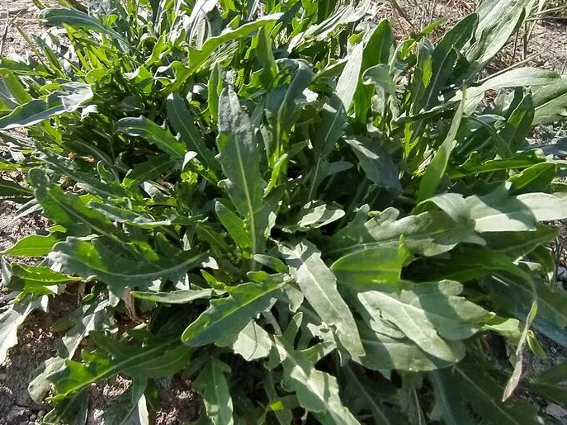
<question>Estimate the camera's range to the elongated green leaf at (242, 167). Answer in centimetres. Tell me briefly.</question>
<answer>The camera is separated from the elongated green leaf at (242, 167) by 39.5 cm.</answer>
